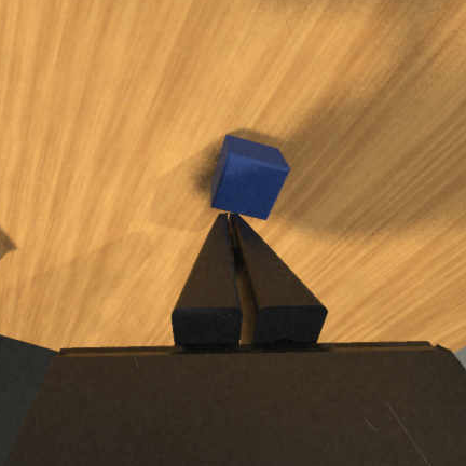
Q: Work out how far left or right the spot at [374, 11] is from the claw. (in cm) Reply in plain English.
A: The left/right gap between the gripper fingers and the spot at [374, 11] measures 5.8 cm right.
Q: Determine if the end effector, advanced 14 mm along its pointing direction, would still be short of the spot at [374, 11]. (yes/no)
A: Yes
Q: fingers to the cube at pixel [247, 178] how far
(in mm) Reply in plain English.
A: The gap between the jaw tips and the cube at pixel [247, 178] is about 24 mm.
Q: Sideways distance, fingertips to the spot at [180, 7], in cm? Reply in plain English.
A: I need to move sideways to line up with the spot at [180, 7], and the move is 1.9 cm left.
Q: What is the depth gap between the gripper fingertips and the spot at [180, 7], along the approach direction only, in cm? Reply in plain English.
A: Ignoring sideways offset, the spot at [180, 7] is ahead of the fingertips along the gripper's pointing direction by 3.6 cm.
